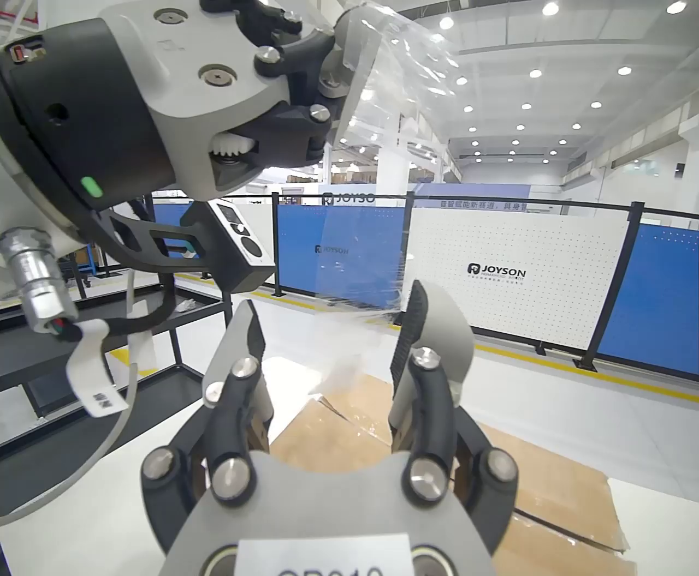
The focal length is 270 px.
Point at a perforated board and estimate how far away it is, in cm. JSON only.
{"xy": [557, 263], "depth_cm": 185.2}
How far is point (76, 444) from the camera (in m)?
0.677
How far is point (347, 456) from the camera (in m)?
0.263
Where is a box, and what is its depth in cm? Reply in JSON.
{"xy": [564, 528], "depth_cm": 19.1}
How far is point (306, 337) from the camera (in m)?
2.111
